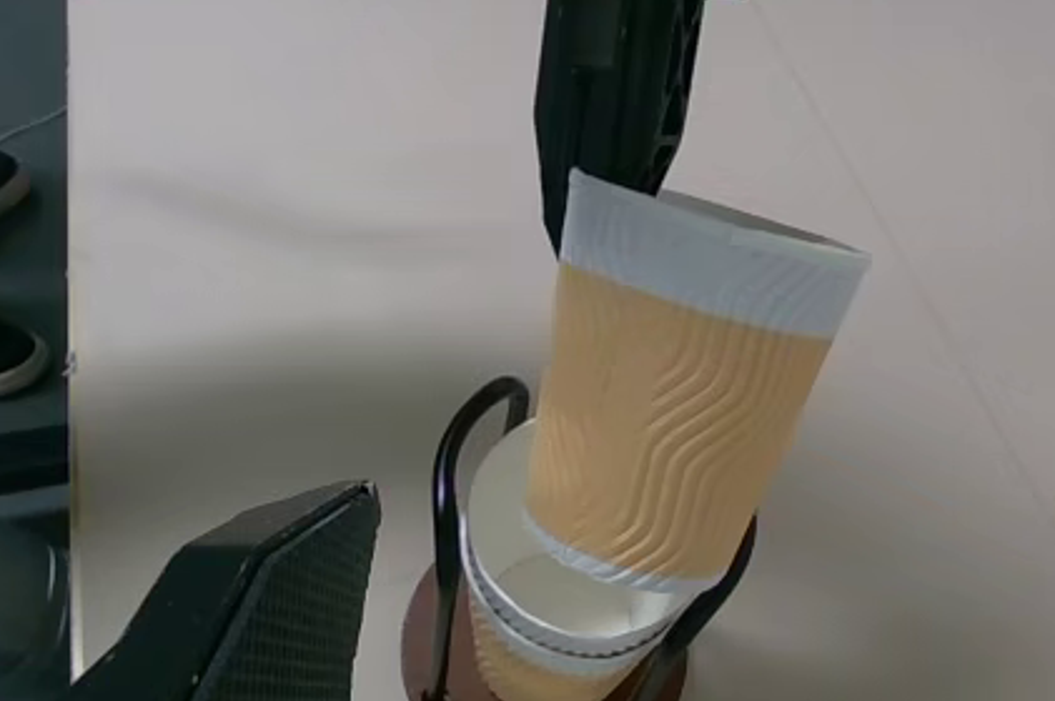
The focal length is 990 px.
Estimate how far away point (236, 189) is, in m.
0.461
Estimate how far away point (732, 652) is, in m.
0.370
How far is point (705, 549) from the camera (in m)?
0.238
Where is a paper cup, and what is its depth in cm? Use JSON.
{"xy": [700, 311], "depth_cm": 20.5}
